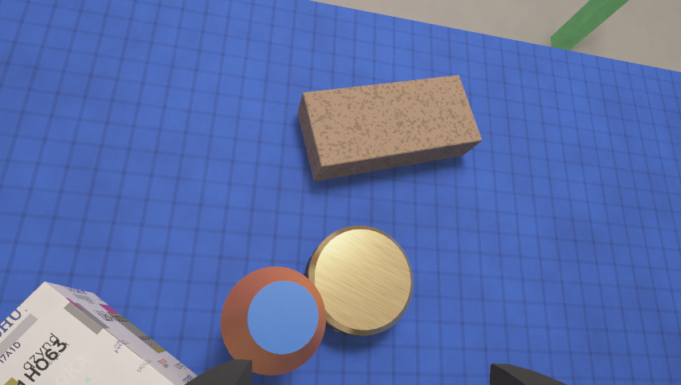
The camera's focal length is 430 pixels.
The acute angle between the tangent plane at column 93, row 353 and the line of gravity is 90 deg.
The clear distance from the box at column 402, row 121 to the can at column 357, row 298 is 0.051m.
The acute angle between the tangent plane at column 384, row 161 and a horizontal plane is 90 deg.
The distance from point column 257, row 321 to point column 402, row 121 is 0.246m.
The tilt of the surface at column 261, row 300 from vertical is 90 deg.
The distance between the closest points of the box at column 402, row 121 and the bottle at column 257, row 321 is 0.098m.
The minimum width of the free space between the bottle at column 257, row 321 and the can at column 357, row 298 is 0.009m.
